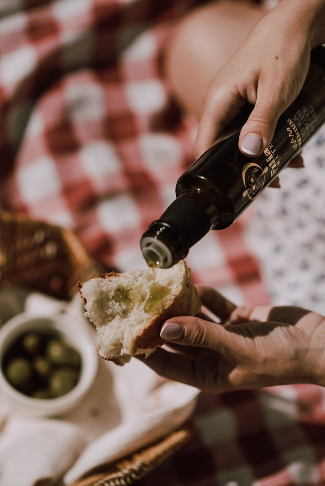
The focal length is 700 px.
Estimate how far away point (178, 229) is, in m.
0.386
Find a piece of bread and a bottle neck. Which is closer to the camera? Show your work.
Piece of bread: at (137, 308), depth ~ 44.7 cm
Bottle neck: at (174, 232), depth ~ 38.6 cm
Depths: 38.6 < 44.7
Closer: bottle neck
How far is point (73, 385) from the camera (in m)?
0.559
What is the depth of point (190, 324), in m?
0.420
